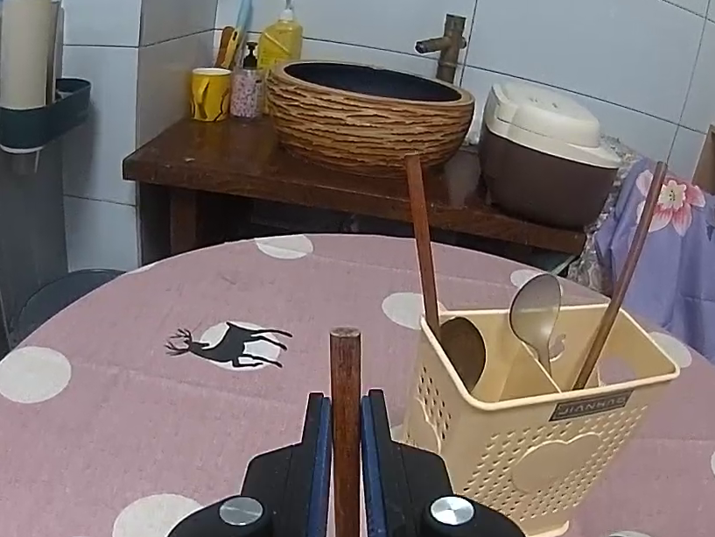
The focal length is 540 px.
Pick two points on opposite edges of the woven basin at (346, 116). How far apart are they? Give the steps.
True size ≈ 33.8 cm
Edges: (268, 105), (466, 132)
Apparent size = sqrt((466 - 268)^2 + (132 - 105)^2) = 200 px
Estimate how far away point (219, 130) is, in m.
1.01
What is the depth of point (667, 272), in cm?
77.9
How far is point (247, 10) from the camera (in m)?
1.08
